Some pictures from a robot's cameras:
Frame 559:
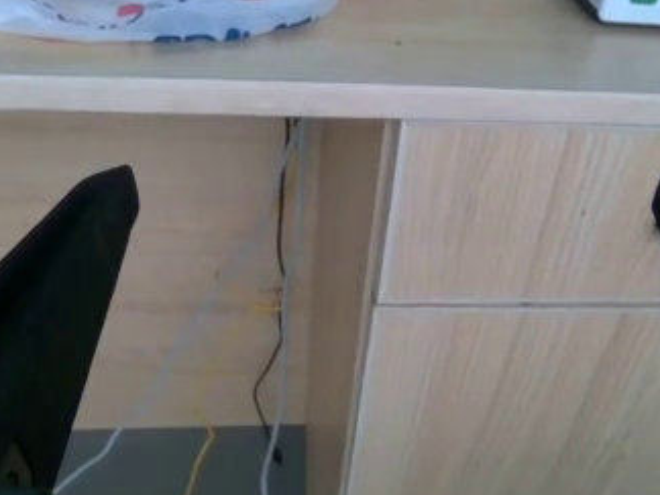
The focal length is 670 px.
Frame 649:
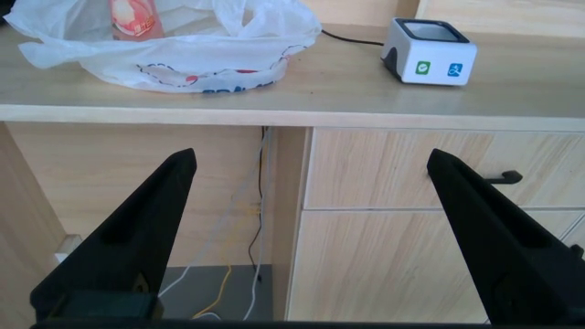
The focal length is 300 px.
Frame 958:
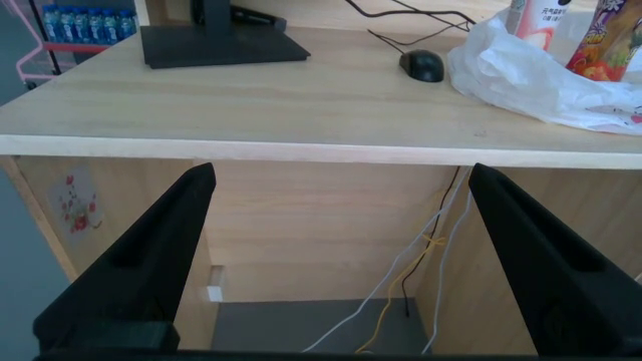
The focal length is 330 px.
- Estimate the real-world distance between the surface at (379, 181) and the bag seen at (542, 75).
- About 59.2 cm.
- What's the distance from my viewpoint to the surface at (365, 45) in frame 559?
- Depth: 35.0 cm.
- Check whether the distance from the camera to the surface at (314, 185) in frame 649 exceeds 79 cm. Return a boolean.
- false
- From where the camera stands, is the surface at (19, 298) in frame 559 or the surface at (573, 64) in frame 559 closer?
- The closer one is the surface at (19, 298) in frame 559.
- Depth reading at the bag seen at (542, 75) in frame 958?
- Approximately 31.4 cm.
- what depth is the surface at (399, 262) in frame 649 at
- I'd estimate 51.5 cm.
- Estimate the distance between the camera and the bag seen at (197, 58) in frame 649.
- Roughly 32.6 cm.
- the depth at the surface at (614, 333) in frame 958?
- It's roughly 6.7 cm from the lens.
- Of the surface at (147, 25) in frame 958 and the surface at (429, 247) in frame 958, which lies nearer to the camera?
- The surface at (147, 25) in frame 958, it seems.
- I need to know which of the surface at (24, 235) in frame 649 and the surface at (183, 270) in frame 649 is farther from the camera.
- The surface at (183, 270) in frame 649 is farther.
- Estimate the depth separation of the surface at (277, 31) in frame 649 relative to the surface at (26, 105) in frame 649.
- It's 11.1 cm farther away.
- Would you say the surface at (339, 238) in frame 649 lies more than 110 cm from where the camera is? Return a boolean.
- false
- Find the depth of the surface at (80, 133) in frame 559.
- 84.9 cm, roughly.
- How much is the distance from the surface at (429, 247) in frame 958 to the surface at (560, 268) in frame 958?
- The distance is about 102.3 cm.
